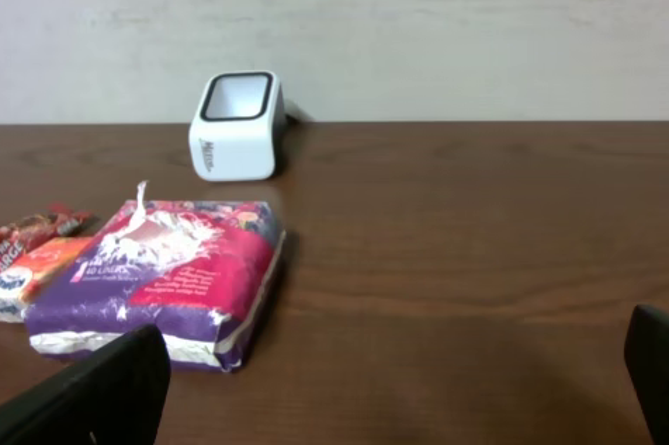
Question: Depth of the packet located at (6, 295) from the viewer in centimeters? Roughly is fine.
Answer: 31 cm

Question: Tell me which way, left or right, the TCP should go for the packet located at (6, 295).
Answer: Left

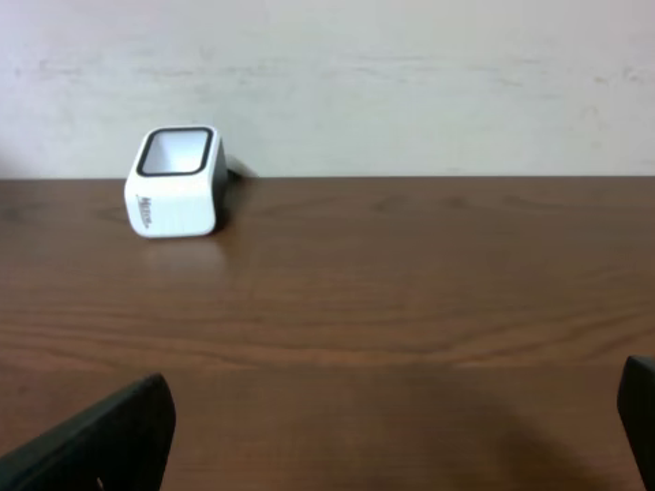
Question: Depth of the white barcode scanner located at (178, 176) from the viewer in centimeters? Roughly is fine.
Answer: 46 cm

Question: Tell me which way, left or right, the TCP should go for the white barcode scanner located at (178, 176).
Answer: Left

